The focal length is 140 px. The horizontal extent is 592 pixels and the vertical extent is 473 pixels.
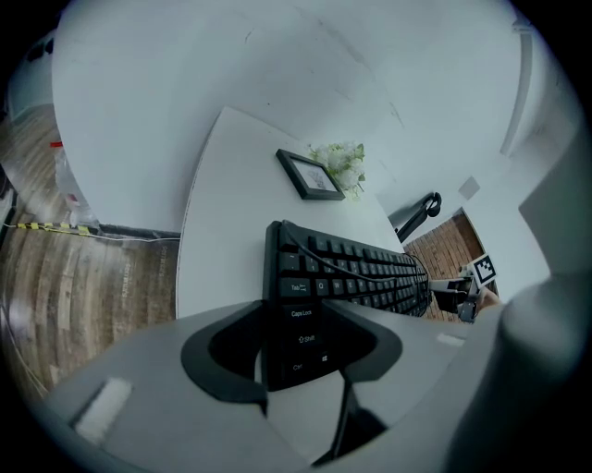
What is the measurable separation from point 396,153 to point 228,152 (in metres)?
0.654

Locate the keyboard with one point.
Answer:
(351, 272)

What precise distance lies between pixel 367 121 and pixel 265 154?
1.230 feet

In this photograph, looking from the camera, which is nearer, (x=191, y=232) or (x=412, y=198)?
(x=191, y=232)

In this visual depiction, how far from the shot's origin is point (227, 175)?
159mm

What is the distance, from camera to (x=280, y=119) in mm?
311

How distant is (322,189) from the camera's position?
0.865 feet

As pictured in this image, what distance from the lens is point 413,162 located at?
0.528 meters

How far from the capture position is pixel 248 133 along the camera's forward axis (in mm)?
237

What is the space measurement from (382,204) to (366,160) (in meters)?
0.470

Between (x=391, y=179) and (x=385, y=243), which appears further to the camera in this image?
(x=391, y=179)

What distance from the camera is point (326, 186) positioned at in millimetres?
286

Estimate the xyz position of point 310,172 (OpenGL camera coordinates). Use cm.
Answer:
(3.2, 13.1, -27.7)

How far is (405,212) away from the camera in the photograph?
40.53 inches

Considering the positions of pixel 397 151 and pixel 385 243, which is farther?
pixel 397 151

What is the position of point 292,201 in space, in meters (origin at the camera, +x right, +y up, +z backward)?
(-0.003, 0.050, -0.210)

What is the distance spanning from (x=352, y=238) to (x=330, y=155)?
0.230 m

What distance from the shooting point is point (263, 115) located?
292 mm
